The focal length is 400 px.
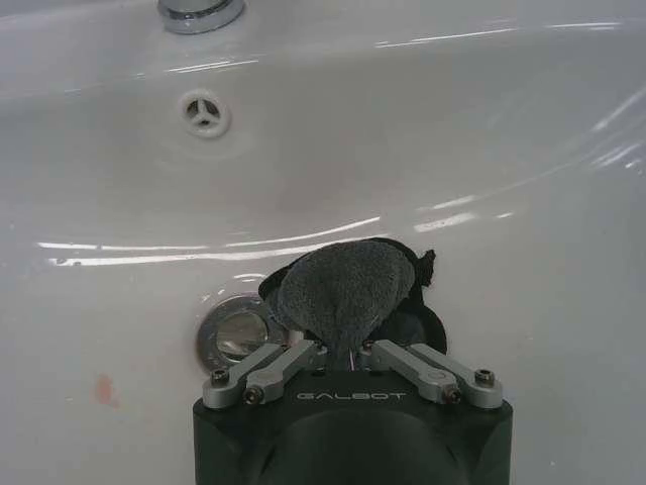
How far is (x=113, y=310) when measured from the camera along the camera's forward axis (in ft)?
0.888

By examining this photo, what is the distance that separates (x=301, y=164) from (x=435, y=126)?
3.28 inches

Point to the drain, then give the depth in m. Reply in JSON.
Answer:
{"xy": [237, 335], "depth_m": 0.240}

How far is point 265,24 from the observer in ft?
0.669

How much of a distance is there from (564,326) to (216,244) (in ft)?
0.746

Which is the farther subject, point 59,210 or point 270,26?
point 59,210

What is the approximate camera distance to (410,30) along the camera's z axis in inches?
7.72

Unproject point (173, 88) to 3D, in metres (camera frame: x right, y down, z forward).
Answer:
(-0.075, -0.082, 0.204)

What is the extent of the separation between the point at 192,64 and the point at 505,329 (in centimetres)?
23.1

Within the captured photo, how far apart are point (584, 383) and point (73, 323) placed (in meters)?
0.325

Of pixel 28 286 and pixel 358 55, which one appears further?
pixel 28 286

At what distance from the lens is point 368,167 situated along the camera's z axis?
24.7cm

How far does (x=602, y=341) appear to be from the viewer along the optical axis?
0.736 ft

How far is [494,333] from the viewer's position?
23.7 cm

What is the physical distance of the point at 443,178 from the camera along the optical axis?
25.1 cm

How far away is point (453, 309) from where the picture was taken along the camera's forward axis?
245mm

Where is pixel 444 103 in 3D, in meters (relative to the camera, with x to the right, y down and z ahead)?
(0.073, -0.081, 0.223)
